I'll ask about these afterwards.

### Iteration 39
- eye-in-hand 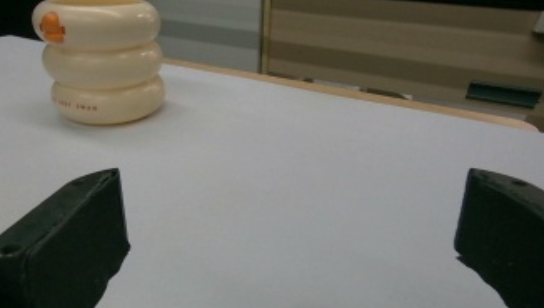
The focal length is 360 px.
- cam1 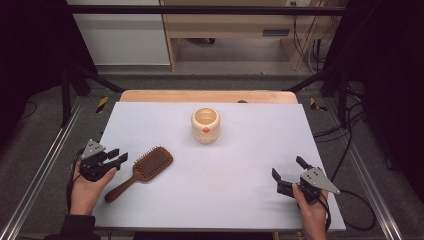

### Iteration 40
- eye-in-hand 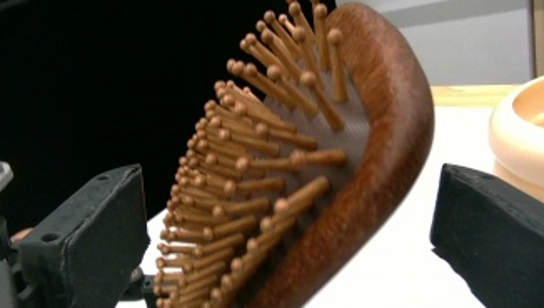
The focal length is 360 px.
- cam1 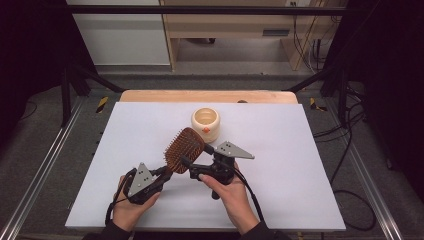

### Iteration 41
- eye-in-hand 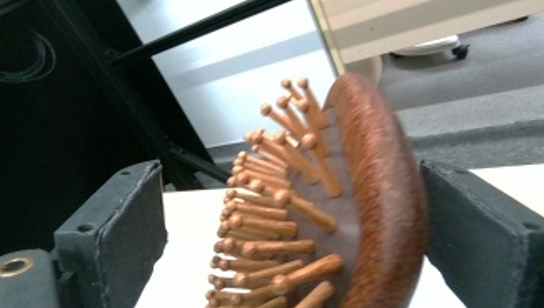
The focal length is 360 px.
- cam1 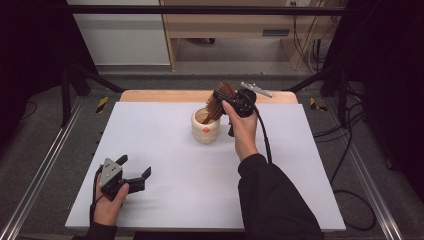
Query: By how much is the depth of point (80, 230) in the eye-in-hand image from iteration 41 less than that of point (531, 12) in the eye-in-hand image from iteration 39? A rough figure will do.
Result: 43 inches
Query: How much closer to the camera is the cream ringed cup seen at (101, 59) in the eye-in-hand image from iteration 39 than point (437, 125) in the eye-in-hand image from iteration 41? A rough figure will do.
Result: 42 inches
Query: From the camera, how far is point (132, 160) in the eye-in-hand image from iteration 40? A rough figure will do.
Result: 50 inches
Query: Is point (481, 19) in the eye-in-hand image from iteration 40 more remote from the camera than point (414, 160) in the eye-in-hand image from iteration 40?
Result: yes
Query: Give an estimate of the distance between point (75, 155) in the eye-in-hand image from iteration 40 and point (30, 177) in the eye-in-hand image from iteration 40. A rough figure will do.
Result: 6 inches
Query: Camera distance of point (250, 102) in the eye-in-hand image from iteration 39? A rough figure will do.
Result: 16 inches
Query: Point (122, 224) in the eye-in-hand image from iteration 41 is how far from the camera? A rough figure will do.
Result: 3 inches
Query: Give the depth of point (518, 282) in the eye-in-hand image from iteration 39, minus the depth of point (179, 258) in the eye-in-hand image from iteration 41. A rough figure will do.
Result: -13 inches
